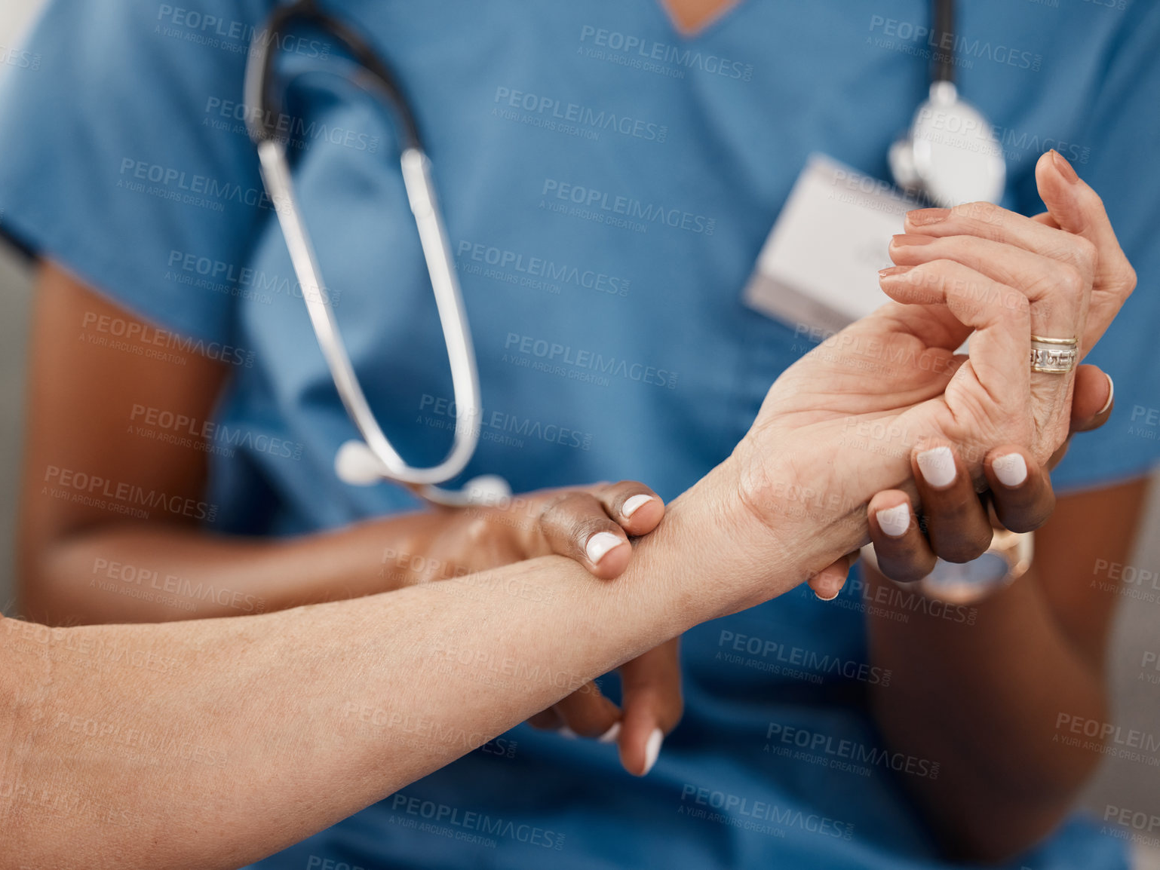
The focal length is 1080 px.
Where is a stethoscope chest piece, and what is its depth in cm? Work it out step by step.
Location: (949, 151)
Opposite edges: (920, 105), (984, 201)
Span in pixels = √((984 − 920)² + (201 − 105)²) = 115 px
Physical span ≈ 4.2 cm
Distance from the camera = focal length × physical span ÷ span in pixels = 1080 × 4.2 ÷ 115 = 39.4 cm
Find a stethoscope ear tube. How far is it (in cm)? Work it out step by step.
Location: (315, 301)
Opposite edges: (284, 8), (445, 501)
Span in pixels = √((445 − 284)² + (501 − 8)²) = 519 px
Physical span ≈ 20.0 cm
Distance from the camera = focal length × physical span ÷ span in pixels = 1080 × 20.0 ÷ 519 = 41.6 cm
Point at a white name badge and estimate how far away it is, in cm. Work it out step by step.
Location: (827, 248)
Opposite edges: (787, 323), (868, 176)
Span in pixels = √((868 − 787)² + (323 − 176)²) = 168 px
Physical span ≈ 6.2 cm
Distance from the camera = focal length × physical span ÷ span in pixels = 1080 × 6.2 ÷ 168 = 39.9 cm
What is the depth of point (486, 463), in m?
0.432
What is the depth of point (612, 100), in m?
0.421
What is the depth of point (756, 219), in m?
0.415
